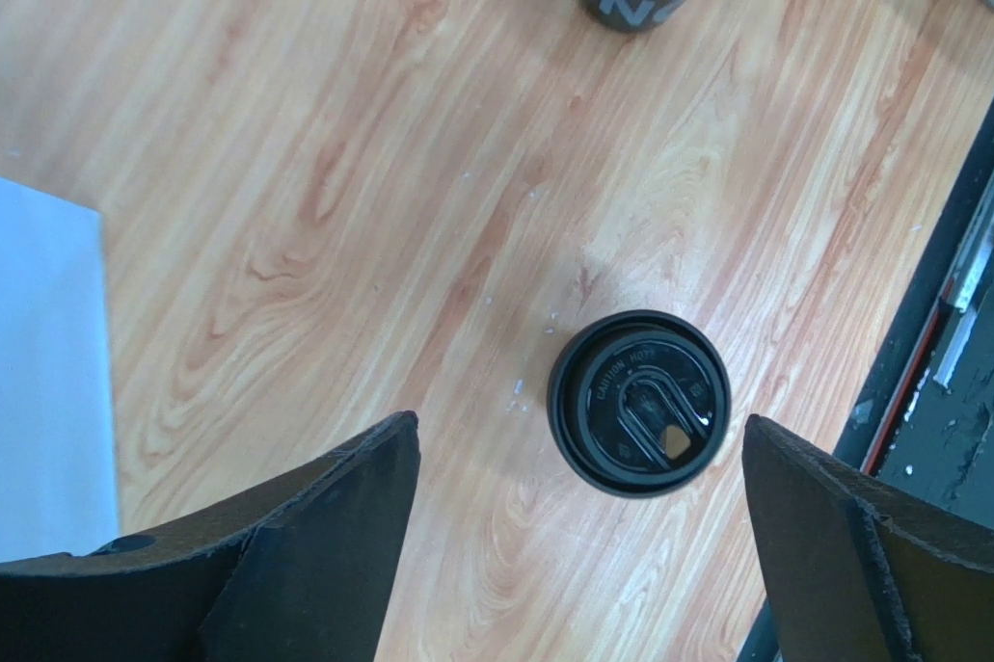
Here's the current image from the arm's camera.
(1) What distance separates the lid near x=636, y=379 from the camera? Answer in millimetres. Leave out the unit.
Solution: 283
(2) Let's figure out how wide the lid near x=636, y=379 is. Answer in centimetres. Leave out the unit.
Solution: 8.5
